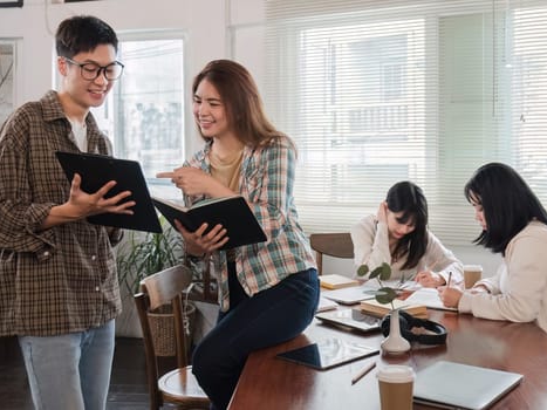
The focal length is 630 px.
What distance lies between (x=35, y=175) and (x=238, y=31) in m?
2.86

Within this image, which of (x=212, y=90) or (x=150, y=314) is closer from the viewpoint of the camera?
(x=212, y=90)

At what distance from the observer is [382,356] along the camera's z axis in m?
1.53

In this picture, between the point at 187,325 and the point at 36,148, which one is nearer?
the point at 36,148

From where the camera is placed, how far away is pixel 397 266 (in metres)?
3.07

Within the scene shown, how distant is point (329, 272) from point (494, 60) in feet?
5.28

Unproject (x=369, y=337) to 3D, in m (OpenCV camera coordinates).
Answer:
(0.26, 0.36, 1.72)

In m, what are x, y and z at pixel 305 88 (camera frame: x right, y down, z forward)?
(0.20, -0.73, 4.00)

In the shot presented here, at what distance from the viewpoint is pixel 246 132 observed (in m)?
1.75

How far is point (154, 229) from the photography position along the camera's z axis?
1644 millimetres

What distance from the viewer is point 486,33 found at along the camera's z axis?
357 centimetres

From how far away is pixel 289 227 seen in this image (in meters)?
1.70

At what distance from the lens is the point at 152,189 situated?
178 inches

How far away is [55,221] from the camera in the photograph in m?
1.53

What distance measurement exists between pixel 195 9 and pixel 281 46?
68 cm

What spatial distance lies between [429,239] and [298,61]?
1.53m

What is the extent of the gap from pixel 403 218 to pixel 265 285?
153 centimetres

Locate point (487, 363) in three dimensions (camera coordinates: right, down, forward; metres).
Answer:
(0.50, 0.37, 1.46)

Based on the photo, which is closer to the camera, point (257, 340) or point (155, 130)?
point (257, 340)

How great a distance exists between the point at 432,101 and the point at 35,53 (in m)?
2.72

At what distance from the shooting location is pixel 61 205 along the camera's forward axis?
1.54m
